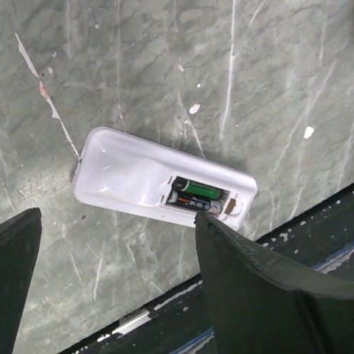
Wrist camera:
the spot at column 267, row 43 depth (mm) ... 227
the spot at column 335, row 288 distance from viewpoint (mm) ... 65
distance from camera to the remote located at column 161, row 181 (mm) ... 203
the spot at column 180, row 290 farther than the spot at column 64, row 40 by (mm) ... 104
